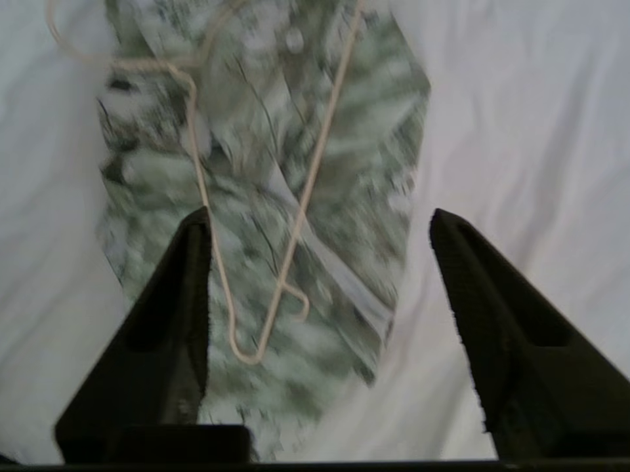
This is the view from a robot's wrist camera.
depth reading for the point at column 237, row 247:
13.1 in.
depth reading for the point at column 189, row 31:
11.6 in.
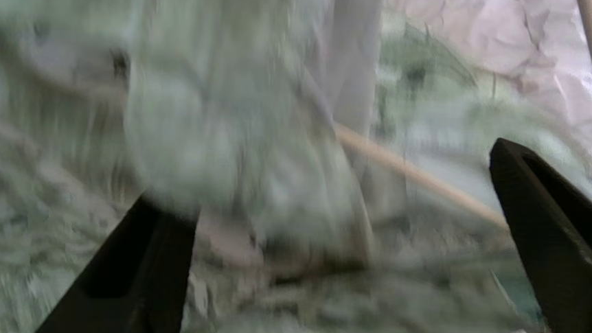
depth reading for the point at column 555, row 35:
40.1 in.
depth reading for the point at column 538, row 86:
39.5 in.
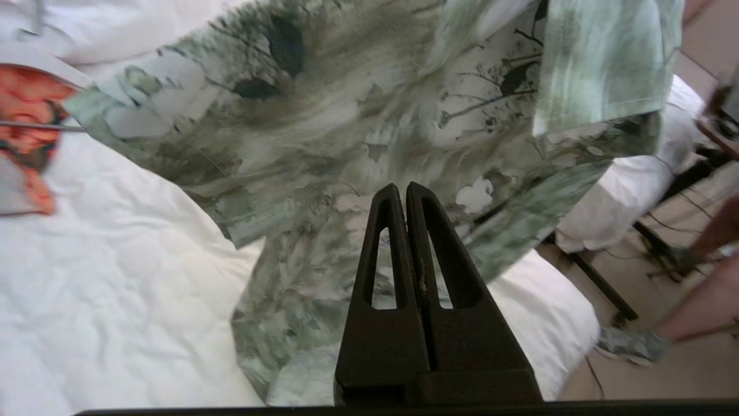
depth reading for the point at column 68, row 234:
21.6 in.
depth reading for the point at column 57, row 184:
22.9 in.
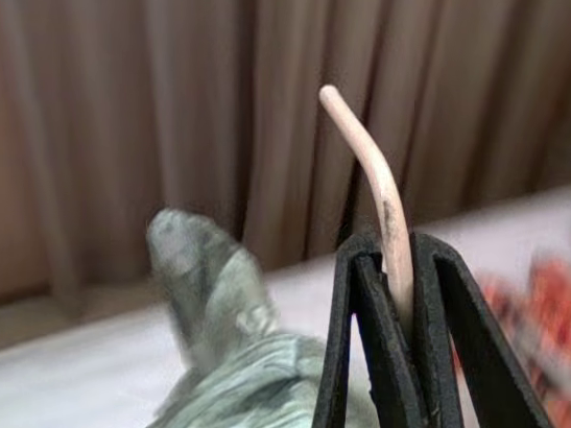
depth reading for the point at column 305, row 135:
72.9 in.
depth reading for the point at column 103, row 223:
80.1 in.
